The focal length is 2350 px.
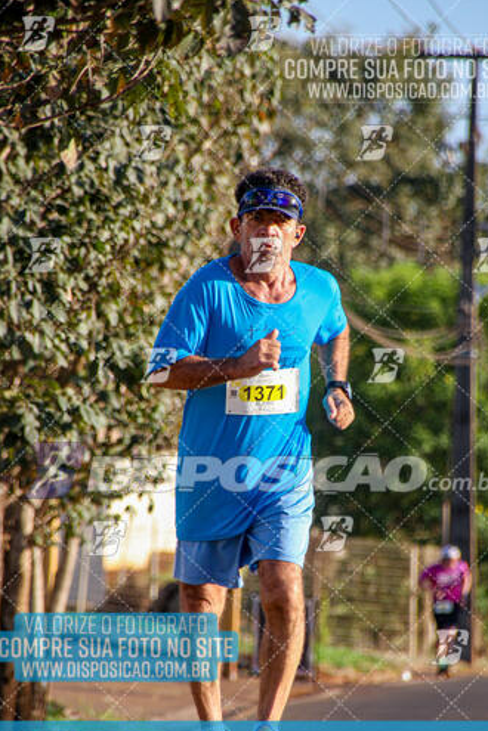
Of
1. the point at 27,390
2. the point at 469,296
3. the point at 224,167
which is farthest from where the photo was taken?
the point at 469,296

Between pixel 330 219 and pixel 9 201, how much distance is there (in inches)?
1691

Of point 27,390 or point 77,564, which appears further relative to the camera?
point 77,564

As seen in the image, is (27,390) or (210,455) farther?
(27,390)

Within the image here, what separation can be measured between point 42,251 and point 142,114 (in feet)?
4.79

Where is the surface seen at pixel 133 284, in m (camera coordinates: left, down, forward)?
(0.71, -0.53, 15.19)

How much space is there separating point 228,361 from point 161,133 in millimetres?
6323

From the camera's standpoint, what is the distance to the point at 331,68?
21.4 metres

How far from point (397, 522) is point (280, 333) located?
3877 cm

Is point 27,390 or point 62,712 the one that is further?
point 62,712

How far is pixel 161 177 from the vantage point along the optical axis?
15324 mm

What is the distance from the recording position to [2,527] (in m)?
16.6

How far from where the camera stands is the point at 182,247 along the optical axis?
15927 mm

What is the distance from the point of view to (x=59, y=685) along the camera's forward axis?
24.1 meters

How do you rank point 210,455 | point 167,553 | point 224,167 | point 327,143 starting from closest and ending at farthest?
point 210,455, point 224,167, point 167,553, point 327,143

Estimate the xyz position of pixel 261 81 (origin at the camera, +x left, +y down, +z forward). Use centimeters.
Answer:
(-12, -198, 1638)

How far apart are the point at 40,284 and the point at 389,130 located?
13.4 ft

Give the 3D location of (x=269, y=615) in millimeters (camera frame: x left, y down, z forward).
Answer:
(-94, 910, 8544)

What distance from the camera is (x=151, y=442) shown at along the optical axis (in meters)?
16.2

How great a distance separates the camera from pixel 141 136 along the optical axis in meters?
14.5

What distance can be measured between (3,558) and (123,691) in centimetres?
702

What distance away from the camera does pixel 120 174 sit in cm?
1407

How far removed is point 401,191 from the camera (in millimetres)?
60845
